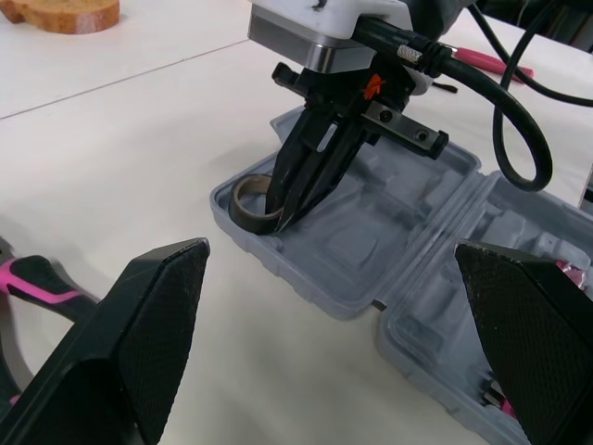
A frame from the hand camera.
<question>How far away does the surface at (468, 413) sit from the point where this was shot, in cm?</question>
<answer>Approximately 16.3 centimeters.</answer>
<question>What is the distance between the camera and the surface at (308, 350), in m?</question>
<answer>It's about 0.190 meters away.</answer>
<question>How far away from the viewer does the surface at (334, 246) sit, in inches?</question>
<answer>It's roughly 9.1 inches from the lens.</answer>
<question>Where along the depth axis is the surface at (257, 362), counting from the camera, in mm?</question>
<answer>About 182 millimeters.</answer>
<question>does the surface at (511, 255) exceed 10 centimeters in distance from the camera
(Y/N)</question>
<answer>N.</answer>
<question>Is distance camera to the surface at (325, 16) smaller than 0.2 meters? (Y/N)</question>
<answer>Y.</answer>
